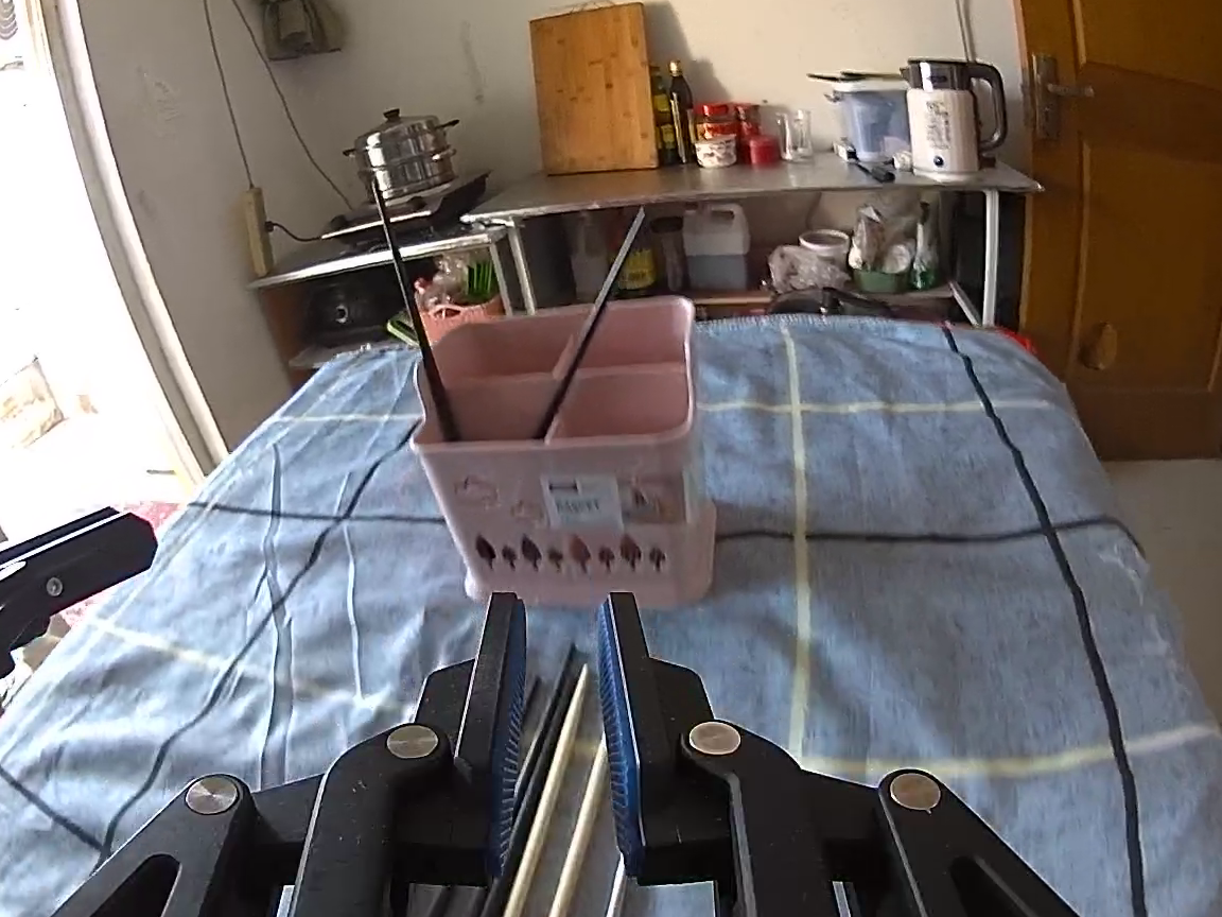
more remote of the wooden cutting board at (587,56) and the rectangular divided utensil basket at (574,516) = wooden cutting board
width across the rectangular divided utensil basket at (574,516) (centimeters) = 14.3
depth reading for the white kettle at (952,146) (centimeters) = 95.7
